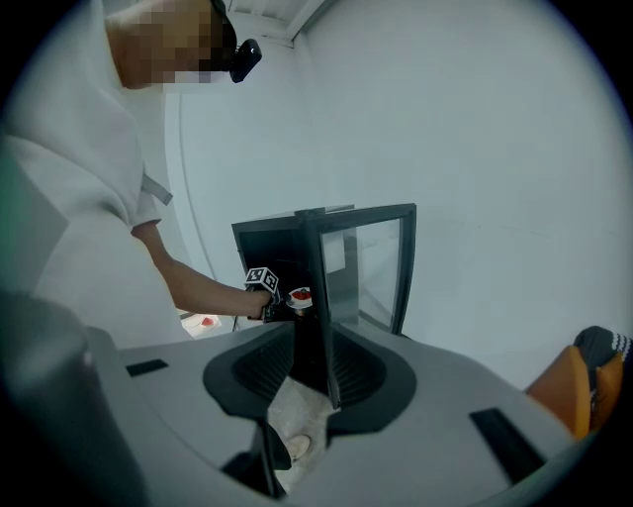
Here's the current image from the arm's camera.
Operator: At what distance from the camera does point (350, 146) appear?
Robot: Maybe 83.2 cm.
Operator: From where this photo was taken, how far away is point (425, 214)?
Robot: The depth is 64.2 cm.
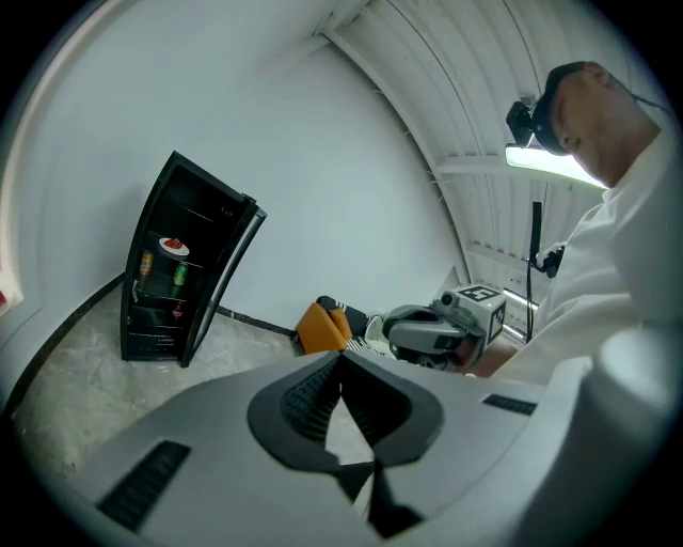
Operator: At what distance from the camera does point (423, 344) appear?
Robot: Maybe 16.7 cm.
Operator: From where this photo was taken, how far away is point (424, 145)?
Robot: The depth is 147.6 cm.
